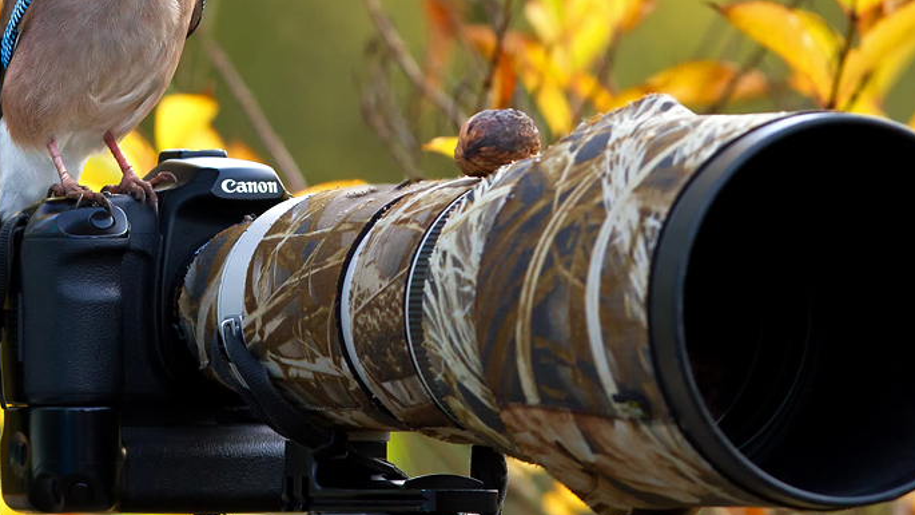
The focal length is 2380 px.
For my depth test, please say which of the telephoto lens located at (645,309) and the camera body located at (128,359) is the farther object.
the camera body
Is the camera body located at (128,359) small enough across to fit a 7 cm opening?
no
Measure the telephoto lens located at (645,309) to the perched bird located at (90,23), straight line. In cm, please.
48.6 cm
